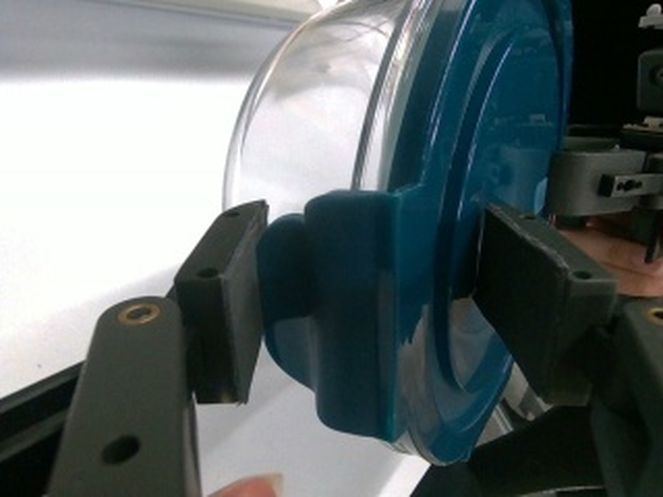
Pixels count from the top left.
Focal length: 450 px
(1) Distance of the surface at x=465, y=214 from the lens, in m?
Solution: I'd estimate 0.105 meters.
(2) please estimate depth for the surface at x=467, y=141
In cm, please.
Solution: It's about 9.8 centimeters away.
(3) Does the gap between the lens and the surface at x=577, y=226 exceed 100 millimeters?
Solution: yes
